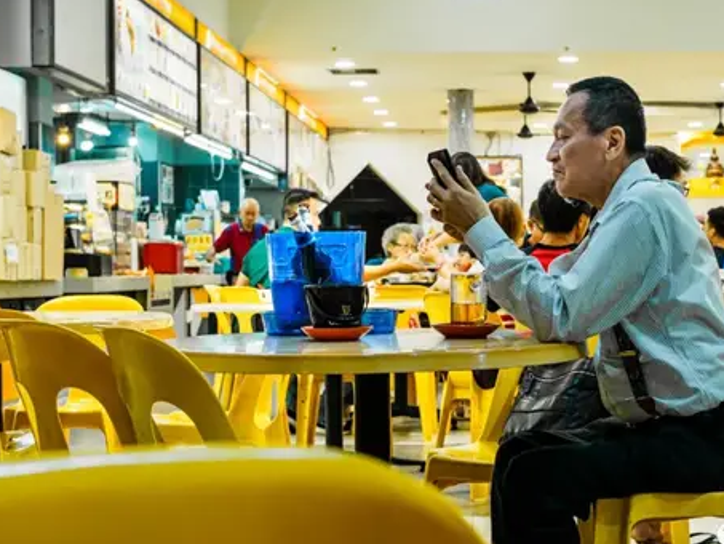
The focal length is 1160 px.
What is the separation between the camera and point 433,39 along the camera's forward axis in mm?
12122

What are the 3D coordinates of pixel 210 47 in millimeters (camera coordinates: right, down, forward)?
(-1403, -2075, 10722)

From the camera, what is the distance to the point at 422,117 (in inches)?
688

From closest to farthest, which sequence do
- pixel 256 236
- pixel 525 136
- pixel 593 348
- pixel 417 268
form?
pixel 593 348, pixel 417 268, pixel 256 236, pixel 525 136

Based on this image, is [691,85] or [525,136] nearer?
[691,85]

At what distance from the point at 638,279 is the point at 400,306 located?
2605mm

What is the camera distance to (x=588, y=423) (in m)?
2.52

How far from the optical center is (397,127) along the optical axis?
18.6m

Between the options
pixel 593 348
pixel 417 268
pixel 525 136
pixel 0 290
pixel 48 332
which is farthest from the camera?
pixel 525 136

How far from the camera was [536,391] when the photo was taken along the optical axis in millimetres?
2700

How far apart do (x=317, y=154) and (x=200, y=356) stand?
51.5ft

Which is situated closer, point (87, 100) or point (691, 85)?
point (87, 100)

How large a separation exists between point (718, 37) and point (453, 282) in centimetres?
1043

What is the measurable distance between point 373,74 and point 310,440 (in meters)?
9.59

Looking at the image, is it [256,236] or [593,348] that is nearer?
[593,348]

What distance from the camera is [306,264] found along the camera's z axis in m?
2.45

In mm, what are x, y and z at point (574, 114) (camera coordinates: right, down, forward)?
(438, -324, 2379)

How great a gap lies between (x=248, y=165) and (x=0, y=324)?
34.7 ft

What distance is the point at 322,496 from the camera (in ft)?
1.94

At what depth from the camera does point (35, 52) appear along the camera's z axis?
648 cm

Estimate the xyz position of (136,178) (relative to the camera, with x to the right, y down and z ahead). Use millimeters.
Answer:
(-1895, -787, 9801)

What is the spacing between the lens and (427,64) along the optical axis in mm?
12930

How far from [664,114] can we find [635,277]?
1556 centimetres
